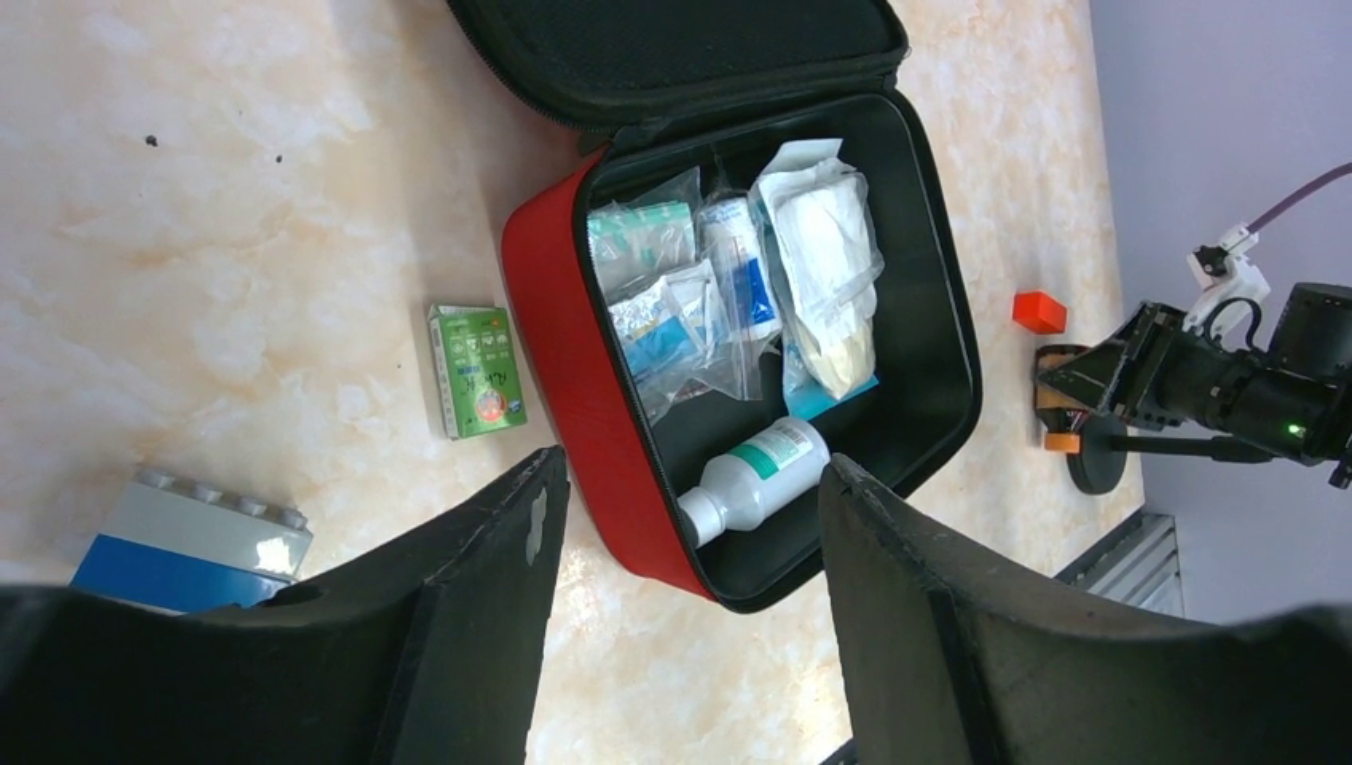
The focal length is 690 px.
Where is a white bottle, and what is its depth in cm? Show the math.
Location: (758, 477)
Opposite edges: (734, 448), (772, 513)
Apparent size = sqrt((772 - 734)^2 + (513 - 448)^2) = 75 px
Actual size ≈ 4.2 cm
Distance from the camera = focal length * actual size / apparent size = 690 * 4.2 / 75 = 38.6 cm
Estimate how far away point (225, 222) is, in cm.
28.0
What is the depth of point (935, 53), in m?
0.570
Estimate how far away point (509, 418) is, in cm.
33.3
